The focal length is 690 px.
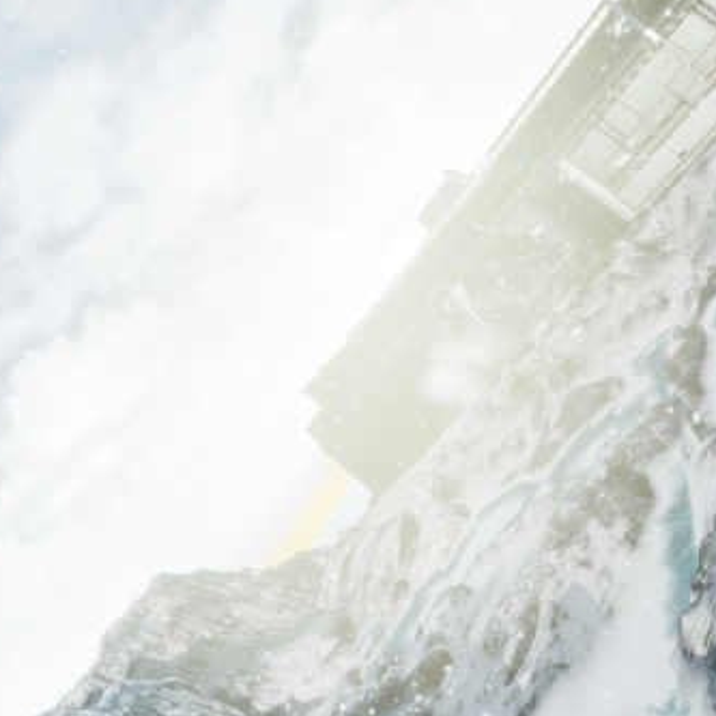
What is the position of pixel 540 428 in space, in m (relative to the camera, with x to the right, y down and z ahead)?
(4.56, 1.66, 17.47)

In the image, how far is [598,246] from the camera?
20266 mm

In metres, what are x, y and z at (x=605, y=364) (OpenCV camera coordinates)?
(5.84, 0.06, 16.39)

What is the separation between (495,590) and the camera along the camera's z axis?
13511 millimetres

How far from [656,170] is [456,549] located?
37.8 ft

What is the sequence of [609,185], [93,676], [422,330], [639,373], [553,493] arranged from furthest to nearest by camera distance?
[93,676] > [422,330] > [609,185] > [639,373] > [553,493]

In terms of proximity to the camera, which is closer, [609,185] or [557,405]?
[557,405]

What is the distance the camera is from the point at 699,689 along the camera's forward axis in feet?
24.0

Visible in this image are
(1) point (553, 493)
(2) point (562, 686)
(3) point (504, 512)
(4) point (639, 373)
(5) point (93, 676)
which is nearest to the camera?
(2) point (562, 686)

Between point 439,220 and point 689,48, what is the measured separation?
10575 millimetres

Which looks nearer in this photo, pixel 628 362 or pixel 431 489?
pixel 628 362

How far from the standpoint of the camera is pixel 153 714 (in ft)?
68.0

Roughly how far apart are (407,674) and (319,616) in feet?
34.4

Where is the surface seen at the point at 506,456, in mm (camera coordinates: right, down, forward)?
(3799, 2413, 17972)

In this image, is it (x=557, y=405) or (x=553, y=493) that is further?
(x=557, y=405)

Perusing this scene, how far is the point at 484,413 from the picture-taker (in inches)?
767

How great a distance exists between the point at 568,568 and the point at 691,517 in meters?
2.01

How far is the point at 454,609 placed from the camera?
46.9 feet

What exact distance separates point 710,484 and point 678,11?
1361 centimetres

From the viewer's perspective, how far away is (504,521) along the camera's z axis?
16656 millimetres

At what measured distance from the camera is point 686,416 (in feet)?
36.6

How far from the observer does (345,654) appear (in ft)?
63.7

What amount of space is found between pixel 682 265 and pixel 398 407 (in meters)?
11.8
